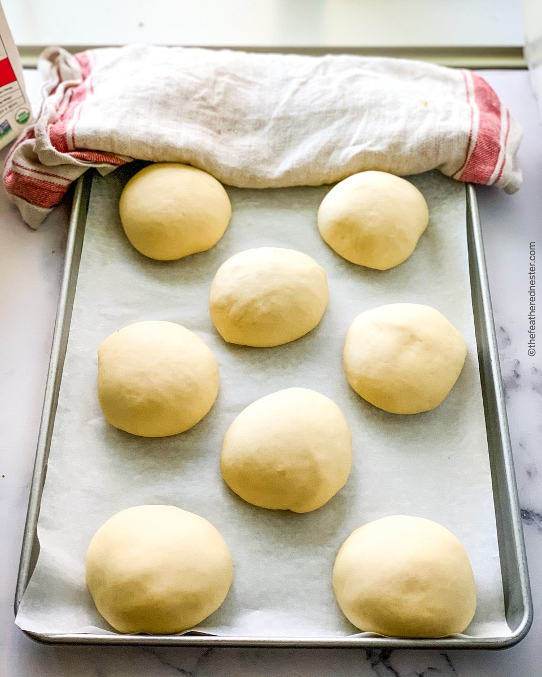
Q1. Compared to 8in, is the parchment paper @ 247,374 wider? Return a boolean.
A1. true

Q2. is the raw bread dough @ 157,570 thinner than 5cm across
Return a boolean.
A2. false

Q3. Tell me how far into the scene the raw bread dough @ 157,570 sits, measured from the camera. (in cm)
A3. 63.7cm

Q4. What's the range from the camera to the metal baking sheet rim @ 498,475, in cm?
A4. 69.3cm

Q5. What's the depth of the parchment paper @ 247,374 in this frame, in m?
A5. 0.736m

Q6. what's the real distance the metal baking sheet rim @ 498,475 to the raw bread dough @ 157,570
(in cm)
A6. 24.3cm

